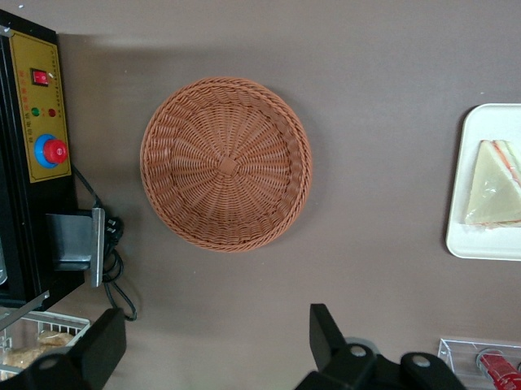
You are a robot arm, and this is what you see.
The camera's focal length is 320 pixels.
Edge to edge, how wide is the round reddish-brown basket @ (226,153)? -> For the round reddish-brown basket @ (226,153), the width is 28.9 centimeters.
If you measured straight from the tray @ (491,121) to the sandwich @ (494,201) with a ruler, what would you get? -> The segment joining the tray @ (491,121) and the sandwich @ (494,201) has a length of 13.5 centimeters.
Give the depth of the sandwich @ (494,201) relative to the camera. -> From the viewpoint of this photo, the sandwich @ (494,201) is 53.8 centimeters away.
